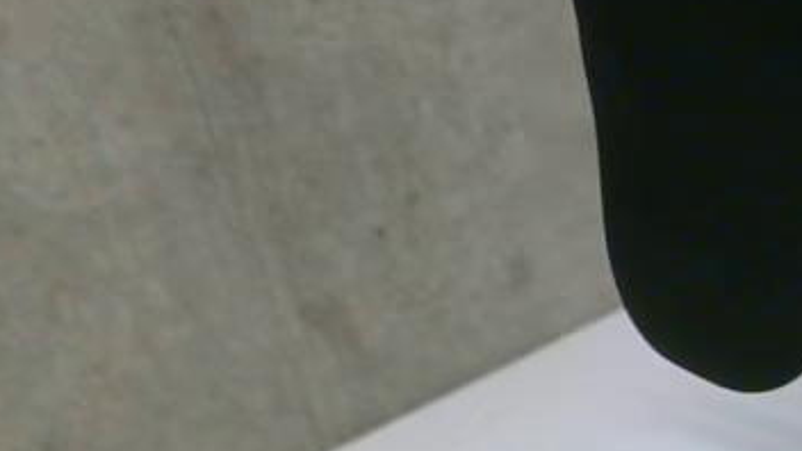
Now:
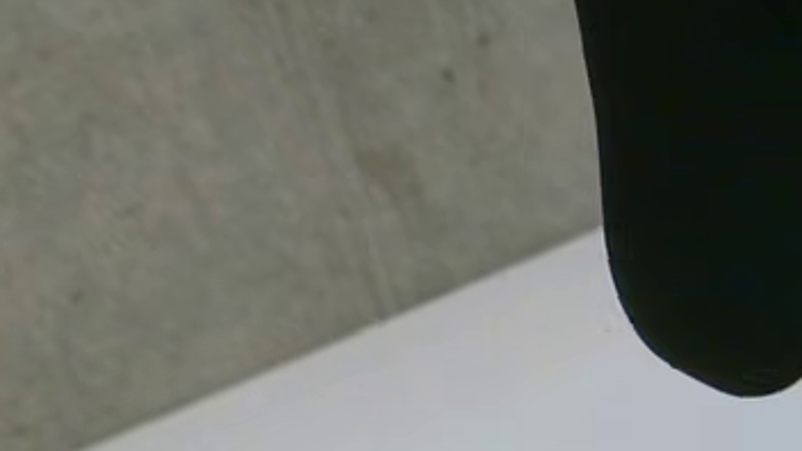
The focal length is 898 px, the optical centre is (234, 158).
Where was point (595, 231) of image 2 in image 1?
[506, 365]
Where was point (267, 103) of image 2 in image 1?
[219, 265]
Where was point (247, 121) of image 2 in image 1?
[200, 282]
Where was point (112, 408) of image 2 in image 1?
out of view
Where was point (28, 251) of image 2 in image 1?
[3, 409]
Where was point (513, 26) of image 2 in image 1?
[438, 184]
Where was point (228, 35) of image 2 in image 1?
[183, 205]
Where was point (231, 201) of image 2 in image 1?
[186, 354]
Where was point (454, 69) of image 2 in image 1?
[386, 226]
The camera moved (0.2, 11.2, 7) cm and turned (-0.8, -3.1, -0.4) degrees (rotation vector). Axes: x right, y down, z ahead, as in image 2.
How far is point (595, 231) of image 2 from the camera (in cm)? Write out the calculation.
Same point in image 1: (506, 365)
Lens distortion: small
Corrected for the turn = (506, 365) rotated by (0.8, 3.1, 0.4) degrees = (558, 358)
Disparity in y = 358 - 231 = 127 px
Pixels from centre = 358 - 158 = 200 px
Depth = (focal length * move down - pixels from centre * move ahead) / disparity = (898 * 11.2 - 200 * 7) / 127 = (10057.6 - 1400) / 127 = 8657.6 / 127 = 68.2 cm
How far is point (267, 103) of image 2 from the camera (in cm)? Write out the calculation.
Same point in image 1: (219, 265)
Lens distortion: small
Corrected for the turn = (219, 265) rotated by (0.8, 3.1, 0.4) degrees = (267, 252)
Disparity in y = 252 - 103 = 149 px
Pixels from centre = 252 - 158 = 94 px
Depth = (focal length * move down - pixels from centre * move ahead) / disparity = (898 * 11.2 - 94 * 7) / 149 = (10057.6 - 658) / 149 = 9399.6 / 149 = 63.1 cm
